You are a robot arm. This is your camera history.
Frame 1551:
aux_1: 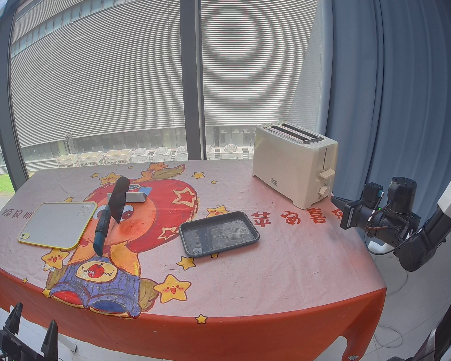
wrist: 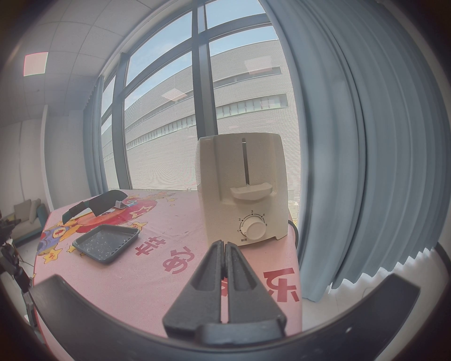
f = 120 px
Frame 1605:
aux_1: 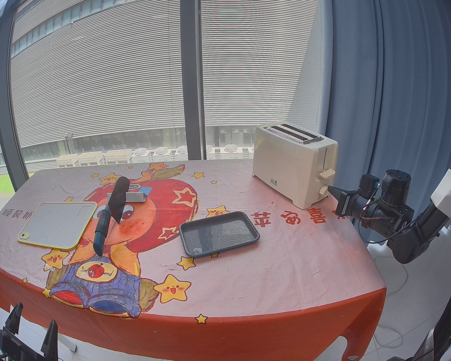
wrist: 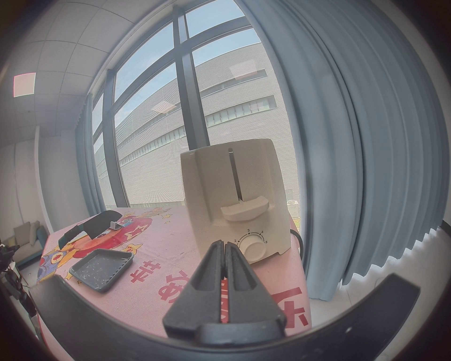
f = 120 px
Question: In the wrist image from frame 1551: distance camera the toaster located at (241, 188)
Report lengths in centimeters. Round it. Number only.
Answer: 15

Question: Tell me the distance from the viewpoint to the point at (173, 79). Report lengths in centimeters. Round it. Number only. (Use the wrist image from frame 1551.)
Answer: 82

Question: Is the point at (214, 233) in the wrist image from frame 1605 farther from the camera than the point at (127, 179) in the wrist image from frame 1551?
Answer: No.

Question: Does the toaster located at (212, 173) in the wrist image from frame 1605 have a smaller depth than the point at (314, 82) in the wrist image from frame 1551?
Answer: Yes.

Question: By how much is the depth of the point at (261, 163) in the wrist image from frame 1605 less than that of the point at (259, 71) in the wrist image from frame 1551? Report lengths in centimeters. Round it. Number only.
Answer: 42

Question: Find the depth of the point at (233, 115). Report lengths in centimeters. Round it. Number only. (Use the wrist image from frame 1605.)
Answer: 65

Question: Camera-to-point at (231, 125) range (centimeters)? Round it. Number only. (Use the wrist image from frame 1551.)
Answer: 70

